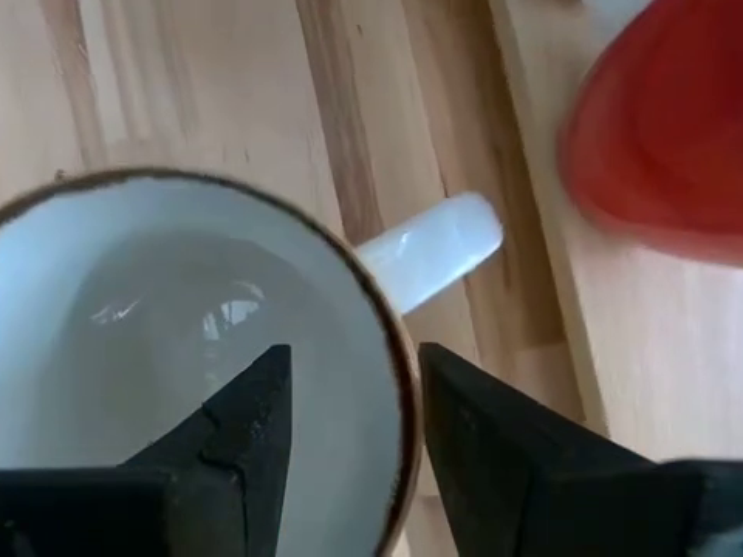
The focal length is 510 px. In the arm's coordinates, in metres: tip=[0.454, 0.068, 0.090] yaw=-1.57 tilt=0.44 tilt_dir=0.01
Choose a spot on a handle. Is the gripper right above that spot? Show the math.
Handle: at (434, 248)
Spot straight below the gripper: (359, 365)
Offset right in the image ~ 0.014 m
Offset up in the image ~ 0.024 m
Image right, in the arm's axes = (cos(yaw), sin(yaw)) = (cos(-1.57), sin(-1.57)) = (0.001, -1.000)
Image up, in the arm's axes = (-sin(yaw), cos(yaw)) = (1.000, 0.001)
Move = offset right * image right + offset up * image up = 0.014 * (0.001, -1.000) + 0.024 * (1.000, 0.001) = (0.024, -0.014) m
New position = tip + move = (0.454, 0.068) + (0.024, -0.014) = (0.478, 0.054) m
Distance to move = sqrt(0.024**2 + (-0.014)**2) = 0.028 m
Lined up (within 0.02 m)? 0.028 >= 0.02, so no
